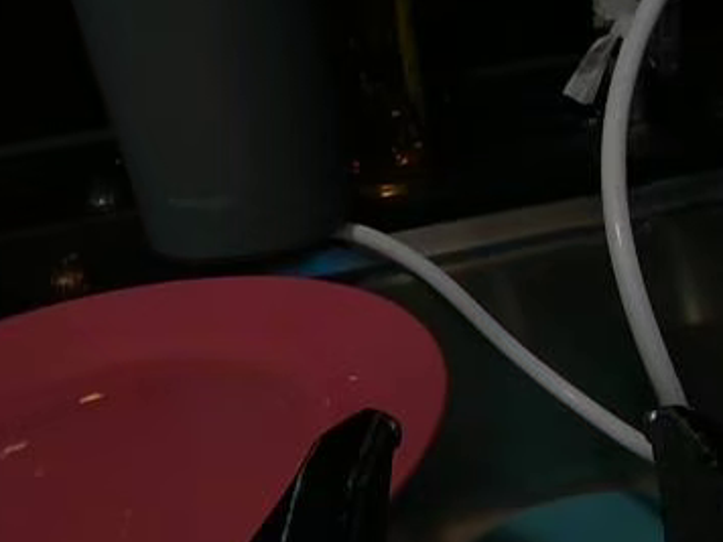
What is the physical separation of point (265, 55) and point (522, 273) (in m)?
0.18

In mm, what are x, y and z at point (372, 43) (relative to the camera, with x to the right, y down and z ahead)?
(7, -122, 466)

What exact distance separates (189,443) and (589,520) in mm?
320

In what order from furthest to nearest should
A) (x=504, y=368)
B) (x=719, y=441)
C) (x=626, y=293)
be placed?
(x=504, y=368) > (x=626, y=293) > (x=719, y=441)

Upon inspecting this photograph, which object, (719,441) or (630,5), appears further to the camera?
(630,5)

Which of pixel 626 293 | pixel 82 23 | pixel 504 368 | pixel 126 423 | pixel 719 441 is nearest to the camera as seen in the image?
pixel 719 441

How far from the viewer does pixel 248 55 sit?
1.312ft

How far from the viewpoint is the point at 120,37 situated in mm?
399

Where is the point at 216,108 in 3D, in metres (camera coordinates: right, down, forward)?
(-0.065, -0.074, 0.405)

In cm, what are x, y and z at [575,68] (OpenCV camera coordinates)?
(14.3, -13.5, 55.7)

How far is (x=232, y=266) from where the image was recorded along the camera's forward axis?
1.446 feet

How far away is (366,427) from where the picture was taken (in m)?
0.10

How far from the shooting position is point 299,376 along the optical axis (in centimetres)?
28.1

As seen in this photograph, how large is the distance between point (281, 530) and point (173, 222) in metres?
0.36

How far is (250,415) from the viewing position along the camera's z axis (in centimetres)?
27.2

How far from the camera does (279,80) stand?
1.348ft

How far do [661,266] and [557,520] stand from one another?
170 mm

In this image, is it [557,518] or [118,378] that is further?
[557,518]

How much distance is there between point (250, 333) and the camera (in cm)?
31.1

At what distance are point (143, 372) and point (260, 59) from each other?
0.538 feet

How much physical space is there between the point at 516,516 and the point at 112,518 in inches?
13.10

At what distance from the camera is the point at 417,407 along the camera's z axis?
209 mm

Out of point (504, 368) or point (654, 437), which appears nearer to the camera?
point (654, 437)
